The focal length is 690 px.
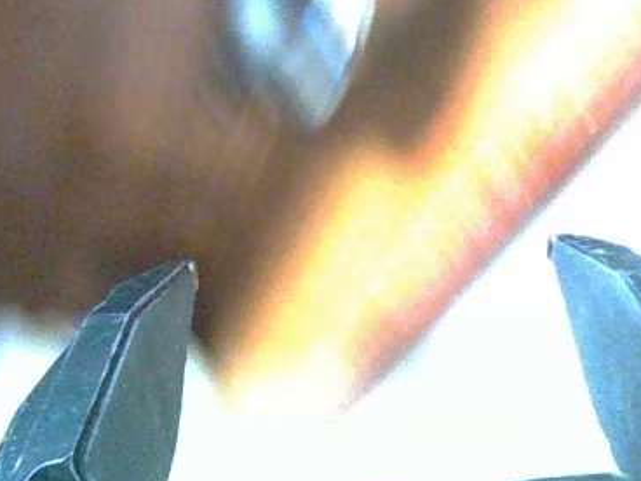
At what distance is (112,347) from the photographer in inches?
3.16

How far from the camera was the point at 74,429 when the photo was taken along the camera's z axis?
0.226 feet

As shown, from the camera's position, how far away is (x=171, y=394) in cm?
9.6

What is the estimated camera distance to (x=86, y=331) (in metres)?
0.08

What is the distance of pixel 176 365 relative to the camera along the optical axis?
0.329 ft

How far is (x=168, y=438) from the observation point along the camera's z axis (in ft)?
0.30
